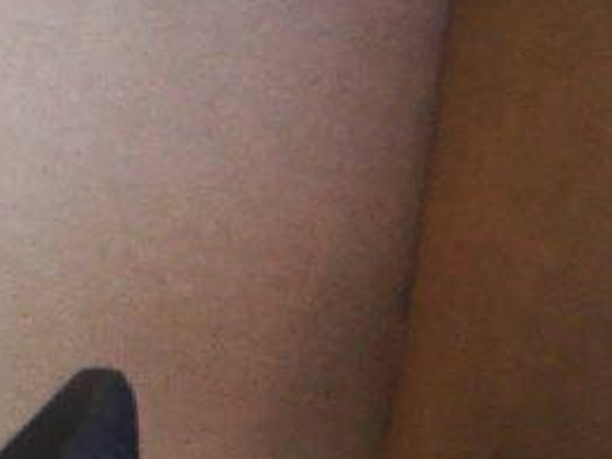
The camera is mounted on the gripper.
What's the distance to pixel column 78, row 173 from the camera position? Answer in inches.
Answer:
6.0 inches.
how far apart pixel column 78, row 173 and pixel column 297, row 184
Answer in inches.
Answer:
1.1 inches.
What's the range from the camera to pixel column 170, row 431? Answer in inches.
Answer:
6.3 inches.
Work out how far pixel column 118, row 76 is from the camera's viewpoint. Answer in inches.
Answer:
6.0 inches.
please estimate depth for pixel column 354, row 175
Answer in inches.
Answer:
6.1 inches.
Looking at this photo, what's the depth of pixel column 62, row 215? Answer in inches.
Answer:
6.1 inches.
